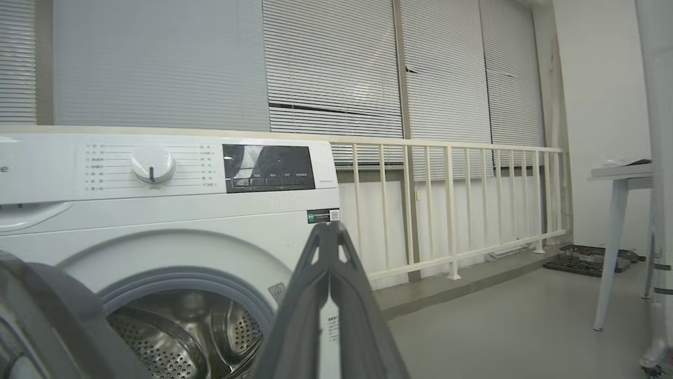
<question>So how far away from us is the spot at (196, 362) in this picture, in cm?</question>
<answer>66.5 centimeters or so.</answer>
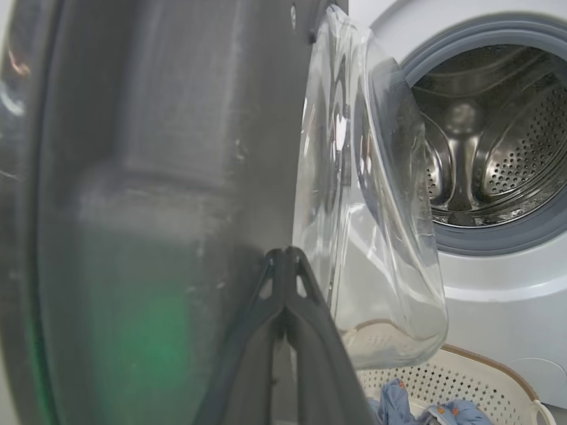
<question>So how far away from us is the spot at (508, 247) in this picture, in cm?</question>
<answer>46.2 centimeters or so.</answer>
